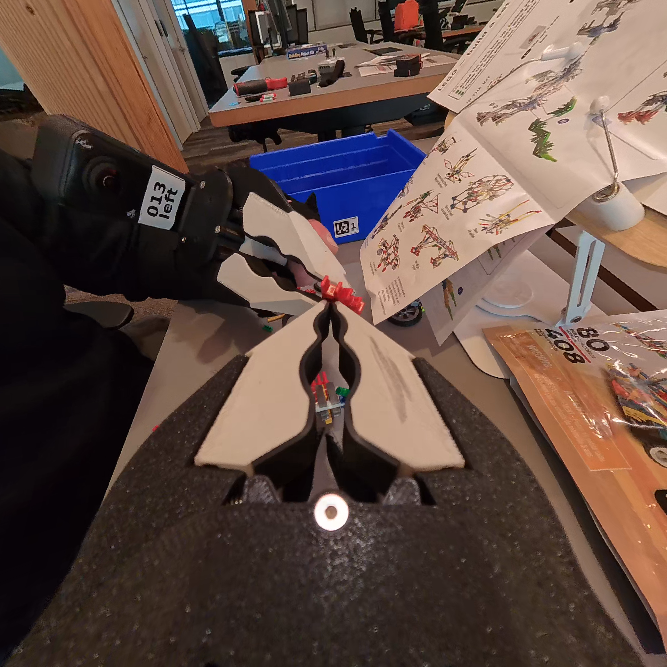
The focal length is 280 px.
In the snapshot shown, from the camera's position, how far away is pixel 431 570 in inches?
1.75

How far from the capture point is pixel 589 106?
7.82 inches

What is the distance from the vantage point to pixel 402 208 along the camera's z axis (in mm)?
287

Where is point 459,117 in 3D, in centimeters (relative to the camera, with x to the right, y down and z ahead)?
(12.8, -21.9, 28.4)

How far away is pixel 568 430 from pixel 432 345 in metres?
0.140

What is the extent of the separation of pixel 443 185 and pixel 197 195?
0.208m

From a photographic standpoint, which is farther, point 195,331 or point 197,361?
point 195,331

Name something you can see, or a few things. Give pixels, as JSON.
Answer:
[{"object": "blue bin", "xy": [335, 176]}, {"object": "small wheel", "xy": [406, 315]}]

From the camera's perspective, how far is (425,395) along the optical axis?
3.22 inches

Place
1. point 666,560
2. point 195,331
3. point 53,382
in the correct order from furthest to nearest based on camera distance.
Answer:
1. point 195,331
2. point 53,382
3. point 666,560

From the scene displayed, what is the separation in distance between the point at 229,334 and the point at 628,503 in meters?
0.403

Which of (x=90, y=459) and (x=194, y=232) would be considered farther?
(x=90, y=459)

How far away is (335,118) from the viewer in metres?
0.771

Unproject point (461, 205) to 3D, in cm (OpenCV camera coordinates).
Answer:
(10.4, -10.4, 22.6)

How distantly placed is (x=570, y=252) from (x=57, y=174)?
0.550 m

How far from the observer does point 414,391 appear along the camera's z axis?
8.3 cm

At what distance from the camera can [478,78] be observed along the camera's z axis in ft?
1.027

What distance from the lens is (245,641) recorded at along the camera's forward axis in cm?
3.8
